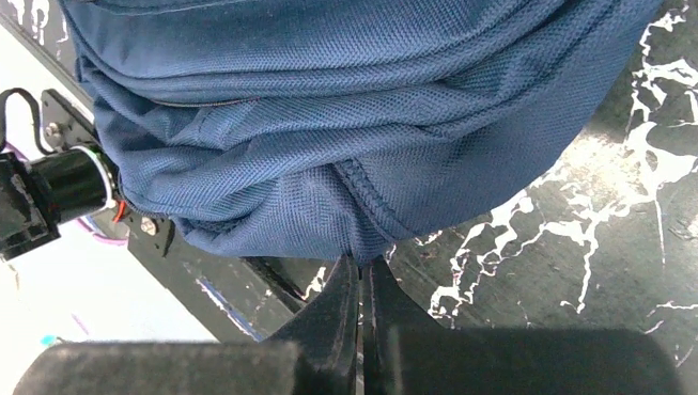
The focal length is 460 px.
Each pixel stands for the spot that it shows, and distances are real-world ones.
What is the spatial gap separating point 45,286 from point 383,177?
0.80 meters

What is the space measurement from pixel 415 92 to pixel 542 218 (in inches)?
5.90

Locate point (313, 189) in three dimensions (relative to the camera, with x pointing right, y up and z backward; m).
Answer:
(-0.009, 0.002, -0.122)

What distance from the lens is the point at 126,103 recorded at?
0.562ft

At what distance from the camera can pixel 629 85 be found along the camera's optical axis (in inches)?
7.30

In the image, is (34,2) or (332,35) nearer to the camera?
(332,35)

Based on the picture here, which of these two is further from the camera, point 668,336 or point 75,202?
point 75,202

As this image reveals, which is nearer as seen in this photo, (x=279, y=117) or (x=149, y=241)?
(x=279, y=117)

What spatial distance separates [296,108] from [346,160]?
19mm

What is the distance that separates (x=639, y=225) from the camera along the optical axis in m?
0.20

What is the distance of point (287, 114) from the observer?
0.404ft

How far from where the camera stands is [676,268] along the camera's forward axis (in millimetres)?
201

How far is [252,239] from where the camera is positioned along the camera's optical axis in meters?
0.14

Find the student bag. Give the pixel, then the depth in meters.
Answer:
(344, 82), 0.113 meters

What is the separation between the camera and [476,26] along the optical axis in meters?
0.10

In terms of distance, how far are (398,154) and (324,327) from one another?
50mm

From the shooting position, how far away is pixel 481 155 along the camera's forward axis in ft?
0.39

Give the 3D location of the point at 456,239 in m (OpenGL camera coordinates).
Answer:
(0.062, -0.024, -0.263)
